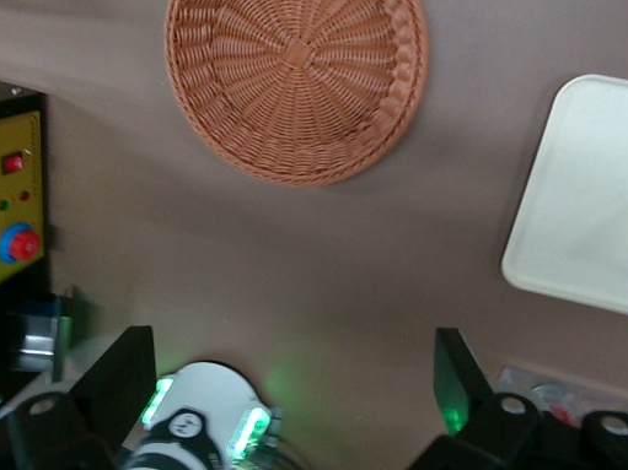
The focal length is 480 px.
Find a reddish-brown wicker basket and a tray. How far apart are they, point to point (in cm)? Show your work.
Reddish-brown wicker basket: at (296, 22), depth ≈ 53.9 cm
Tray: at (621, 141), depth ≈ 51.9 cm
Offset in the image plane ≈ 38.2 cm
Depth offset = 53.9 − 51.9 = 2.0 cm
Distance = √(offset in the image plane² + depth offset²) = √(38.2² + 2.0²) = 38.3 cm
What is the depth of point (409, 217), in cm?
60.0
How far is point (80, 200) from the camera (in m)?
0.696
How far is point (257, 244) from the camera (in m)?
0.659
